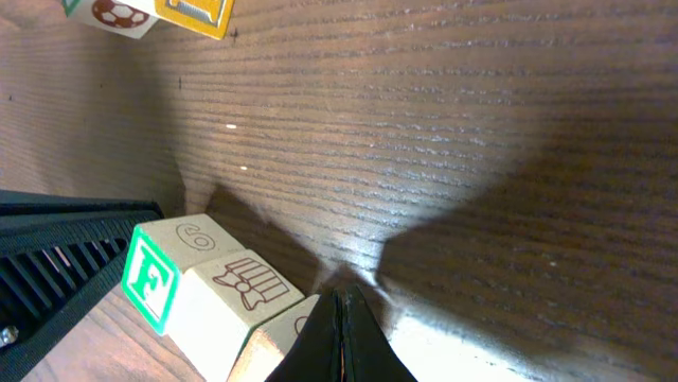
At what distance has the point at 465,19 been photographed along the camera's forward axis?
0.09m

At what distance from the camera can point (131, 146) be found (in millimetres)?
174

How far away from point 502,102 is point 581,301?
0.05 meters

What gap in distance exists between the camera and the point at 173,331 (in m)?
0.12

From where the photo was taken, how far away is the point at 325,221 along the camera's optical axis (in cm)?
11.6

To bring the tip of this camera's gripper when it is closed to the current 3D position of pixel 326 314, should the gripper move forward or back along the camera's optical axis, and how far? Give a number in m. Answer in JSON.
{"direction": "back", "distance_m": 0.020}

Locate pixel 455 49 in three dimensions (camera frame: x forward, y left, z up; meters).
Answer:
(0.091, -0.032, 0.037)

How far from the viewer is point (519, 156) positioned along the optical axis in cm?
8.5

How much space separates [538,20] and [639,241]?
0.06 m

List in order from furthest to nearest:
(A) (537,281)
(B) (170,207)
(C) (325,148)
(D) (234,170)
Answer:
1. (B) (170,207)
2. (D) (234,170)
3. (C) (325,148)
4. (A) (537,281)

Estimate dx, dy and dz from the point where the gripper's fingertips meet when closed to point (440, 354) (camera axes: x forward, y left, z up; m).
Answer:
(0.004, -0.030, -0.013)

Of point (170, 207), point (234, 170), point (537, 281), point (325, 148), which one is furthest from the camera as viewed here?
point (170, 207)

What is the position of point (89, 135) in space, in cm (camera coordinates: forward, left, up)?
(19.7, 14.2, 3.1)

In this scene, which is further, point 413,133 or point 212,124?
point 212,124

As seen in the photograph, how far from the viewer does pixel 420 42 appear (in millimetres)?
96

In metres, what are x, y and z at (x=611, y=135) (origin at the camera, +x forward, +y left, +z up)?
(0.075, -0.061, 0.012)

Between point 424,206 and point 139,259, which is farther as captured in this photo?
point 139,259

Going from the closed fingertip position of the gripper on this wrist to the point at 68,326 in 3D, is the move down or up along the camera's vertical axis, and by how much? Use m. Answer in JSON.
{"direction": "down", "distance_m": 0.019}

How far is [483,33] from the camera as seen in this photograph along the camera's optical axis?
0.285ft

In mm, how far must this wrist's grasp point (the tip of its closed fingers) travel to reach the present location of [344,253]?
23

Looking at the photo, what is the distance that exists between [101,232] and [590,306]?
0.16 meters

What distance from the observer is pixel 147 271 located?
120mm

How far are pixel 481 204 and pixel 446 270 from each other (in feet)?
0.07

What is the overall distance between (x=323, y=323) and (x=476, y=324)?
0.155 ft

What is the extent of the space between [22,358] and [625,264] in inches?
7.48

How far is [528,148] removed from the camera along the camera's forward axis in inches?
3.30

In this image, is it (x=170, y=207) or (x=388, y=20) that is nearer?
(x=388, y=20)
